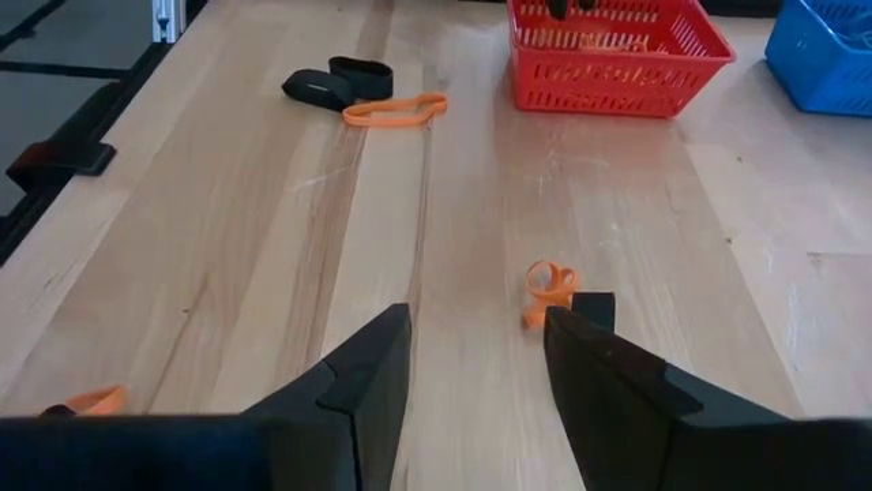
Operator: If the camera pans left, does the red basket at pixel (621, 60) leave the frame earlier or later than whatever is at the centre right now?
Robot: earlier
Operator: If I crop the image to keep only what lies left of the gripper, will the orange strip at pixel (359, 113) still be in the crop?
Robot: yes
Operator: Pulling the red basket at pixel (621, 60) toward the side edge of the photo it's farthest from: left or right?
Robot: left
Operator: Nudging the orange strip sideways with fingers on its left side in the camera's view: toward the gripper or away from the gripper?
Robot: toward the gripper
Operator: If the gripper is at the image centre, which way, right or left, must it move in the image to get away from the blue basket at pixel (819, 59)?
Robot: left
